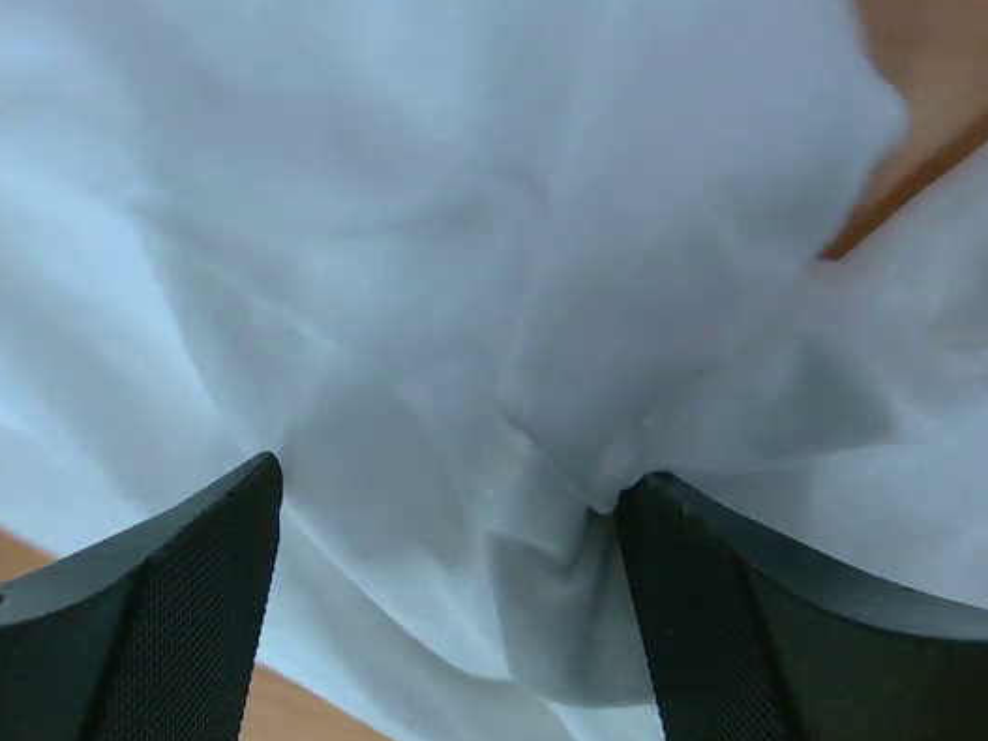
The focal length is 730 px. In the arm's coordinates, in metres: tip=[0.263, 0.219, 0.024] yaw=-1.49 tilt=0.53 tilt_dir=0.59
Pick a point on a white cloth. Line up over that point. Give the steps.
White cloth: pixel (452, 224)
Where the gripper would land: (453, 473)
Error right in the picture ≈ -0.001 m
Error up in the picture ≈ 0.050 m
Picture right, in the arm's axes = (cos(yaw), sin(yaw)) = (cos(-1.49), sin(-1.49)) = (0.081, -0.997)
Picture up, in the arm's axes = (-sin(yaw), cos(yaw)) = (0.997, 0.081)
Move = error right × picture right + error up × picture up = -0.001 × (0.081, -0.997) + 0.050 × (0.997, 0.081) = (0.050, 0.005) m
New position = tip + move = (0.263, 0.219) + (0.050, 0.005) = (0.313, 0.224) m
Distance to move = √(0.050² + 0.005²) = 0.050 m
Lined up before moving (within 0.02 m)? 0.050 ≥ 0.02, so no
